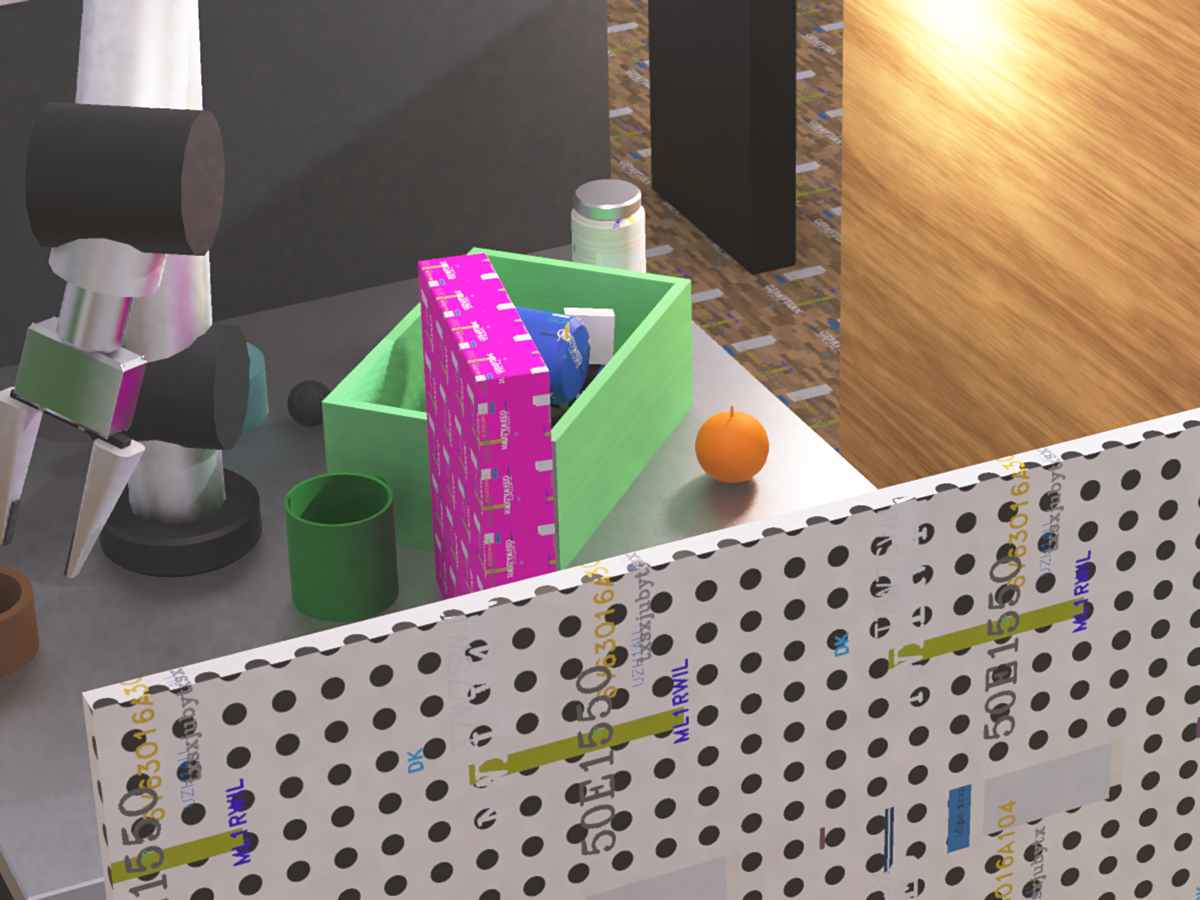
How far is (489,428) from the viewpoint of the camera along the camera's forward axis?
2335 millimetres

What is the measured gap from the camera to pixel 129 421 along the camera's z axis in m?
2.302

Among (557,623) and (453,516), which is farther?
(453,516)

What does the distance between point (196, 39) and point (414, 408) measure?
413 mm

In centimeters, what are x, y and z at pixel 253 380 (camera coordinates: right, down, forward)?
(-29.5, -5.9, 283.1)

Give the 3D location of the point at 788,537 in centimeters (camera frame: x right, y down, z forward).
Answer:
(11.4, 5.3, 201.8)

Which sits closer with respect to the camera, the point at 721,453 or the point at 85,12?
the point at 85,12

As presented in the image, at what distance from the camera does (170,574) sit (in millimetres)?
2629

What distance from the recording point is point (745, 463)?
2.716m

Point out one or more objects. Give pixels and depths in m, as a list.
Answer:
- ball (307, 402): 2.824 m
- box (484, 431): 2.335 m

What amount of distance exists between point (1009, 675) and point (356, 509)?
0.660m

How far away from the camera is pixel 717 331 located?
507.5 cm

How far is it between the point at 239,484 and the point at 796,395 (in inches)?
89.44

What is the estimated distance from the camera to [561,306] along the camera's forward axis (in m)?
2.857

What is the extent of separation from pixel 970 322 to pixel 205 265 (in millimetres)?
833

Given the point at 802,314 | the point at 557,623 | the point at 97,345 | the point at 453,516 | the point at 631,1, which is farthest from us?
the point at 631,1

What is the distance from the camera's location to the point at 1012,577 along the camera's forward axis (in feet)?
6.919

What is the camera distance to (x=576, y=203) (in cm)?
293.5
